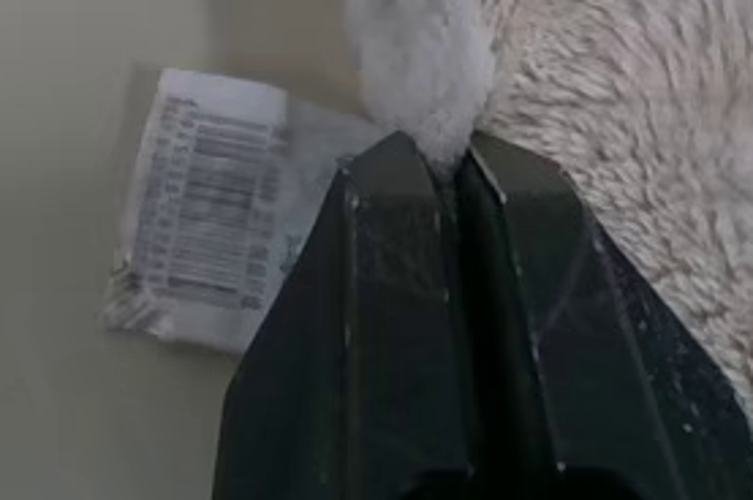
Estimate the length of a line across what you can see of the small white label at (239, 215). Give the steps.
Real span ≈ 2.5 cm
Edges: (207, 342), (273, 87)
Span in the image = √((273 − 207)² + (342 − 87)²) = 263 px
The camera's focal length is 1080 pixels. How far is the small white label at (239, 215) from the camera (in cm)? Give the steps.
Depth = focal length × real span / span in the image = 1080 × 2.5 / 263 = 10.3 cm
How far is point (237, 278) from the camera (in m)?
0.099
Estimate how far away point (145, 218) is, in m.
0.100
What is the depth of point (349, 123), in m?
0.102
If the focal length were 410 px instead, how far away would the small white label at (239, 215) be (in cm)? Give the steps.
Depth = focal length × real span / span in the image = 410 × 2.5 / 263 = 3.9 cm
